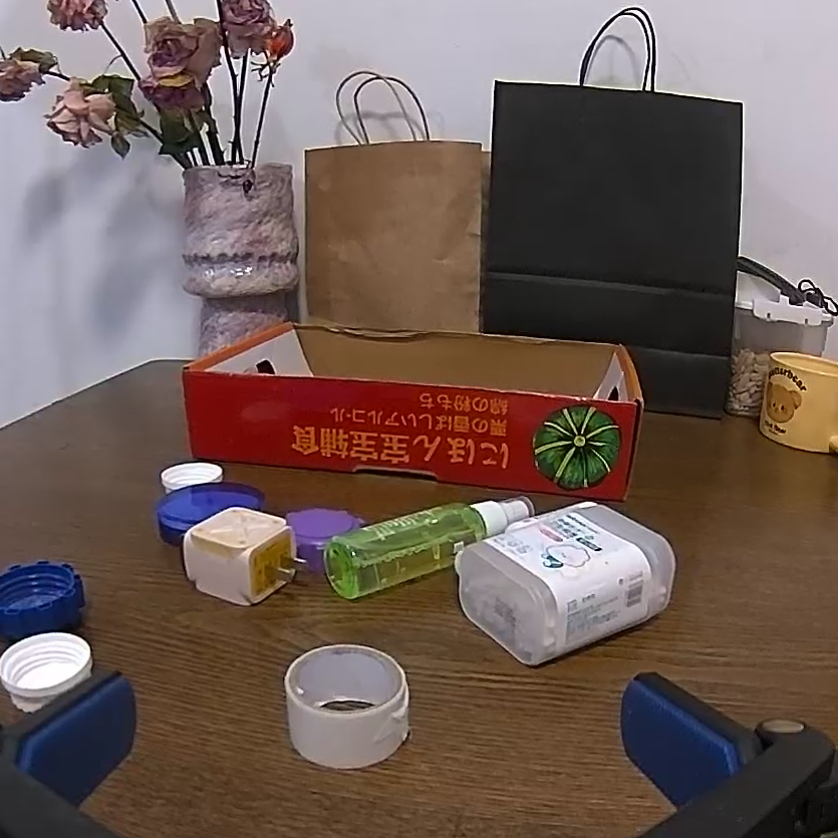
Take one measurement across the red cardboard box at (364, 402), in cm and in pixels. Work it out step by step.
Physical span ≈ 32.5 cm
Opposite edges: (183, 389), (639, 424)
Apparent span = √((639 − 183)² + (424 − 389)²) = 457 px
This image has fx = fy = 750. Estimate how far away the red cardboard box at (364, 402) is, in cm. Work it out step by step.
Distance = focal length × physical span / apparent span = 750 × 32.5 / 457 = 53.3 cm
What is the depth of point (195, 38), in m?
0.603
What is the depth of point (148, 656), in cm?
31.7
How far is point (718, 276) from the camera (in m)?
0.659
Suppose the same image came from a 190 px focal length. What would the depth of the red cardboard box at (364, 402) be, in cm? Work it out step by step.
Distance = focal length × physical span / apparent span = 190 × 32.5 / 457 = 13.5 cm
